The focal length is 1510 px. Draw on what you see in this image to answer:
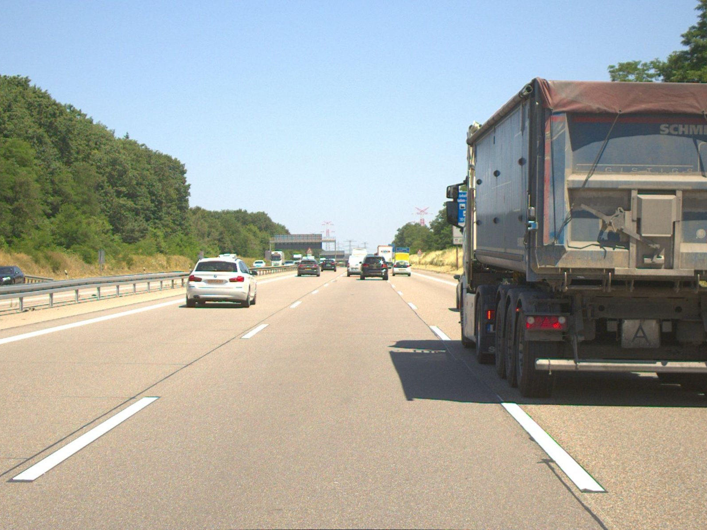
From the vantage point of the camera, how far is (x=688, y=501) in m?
9.59

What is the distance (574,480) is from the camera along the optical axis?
10391 millimetres

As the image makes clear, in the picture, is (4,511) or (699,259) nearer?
(4,511)

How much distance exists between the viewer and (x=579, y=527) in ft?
28.0

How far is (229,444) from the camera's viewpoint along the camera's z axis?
1216cm

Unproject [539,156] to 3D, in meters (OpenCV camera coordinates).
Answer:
(1.91, -1.11, 15.58)

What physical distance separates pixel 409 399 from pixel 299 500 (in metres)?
6.87

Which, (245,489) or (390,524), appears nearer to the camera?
(390,524)

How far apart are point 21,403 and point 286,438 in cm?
382

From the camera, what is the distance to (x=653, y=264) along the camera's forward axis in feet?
46.6

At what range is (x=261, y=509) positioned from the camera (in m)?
9.06

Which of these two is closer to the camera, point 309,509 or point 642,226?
point 309,509

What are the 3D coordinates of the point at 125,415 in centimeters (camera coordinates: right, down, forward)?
(-212, 139, 1403)

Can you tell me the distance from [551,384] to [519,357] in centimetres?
320

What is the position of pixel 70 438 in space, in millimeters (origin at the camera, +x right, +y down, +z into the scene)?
(-2309, 1413, 12360)

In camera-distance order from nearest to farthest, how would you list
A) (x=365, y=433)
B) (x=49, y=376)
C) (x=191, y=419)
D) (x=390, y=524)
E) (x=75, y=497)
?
1. (x=390, y=524)
2. (x=75, y=497)
3. (x=365, y=433)
4. (x=191, y=419)
5. (x=49, y=376)

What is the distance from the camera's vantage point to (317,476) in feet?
34.1

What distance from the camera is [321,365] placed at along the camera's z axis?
20909 mm

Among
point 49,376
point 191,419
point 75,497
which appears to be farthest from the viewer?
point 49,376

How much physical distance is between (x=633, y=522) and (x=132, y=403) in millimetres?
7462

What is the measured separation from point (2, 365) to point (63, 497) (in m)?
11.2

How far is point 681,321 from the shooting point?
15.0 meters

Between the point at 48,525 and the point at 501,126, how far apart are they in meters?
12.7
